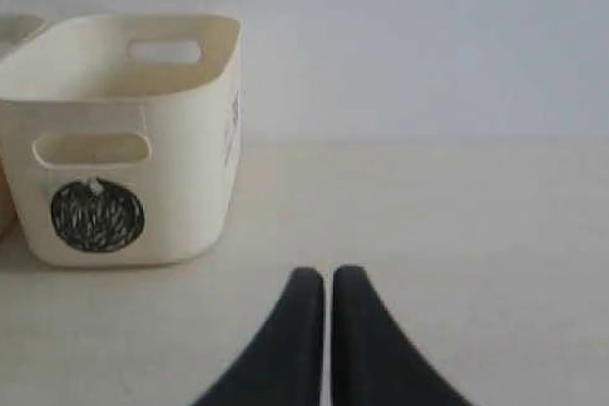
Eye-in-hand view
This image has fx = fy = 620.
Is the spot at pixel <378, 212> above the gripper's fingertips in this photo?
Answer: yes
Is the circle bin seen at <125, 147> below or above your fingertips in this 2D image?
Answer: above
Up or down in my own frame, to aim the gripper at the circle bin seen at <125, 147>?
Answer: down
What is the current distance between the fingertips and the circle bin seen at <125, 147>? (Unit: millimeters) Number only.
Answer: 382
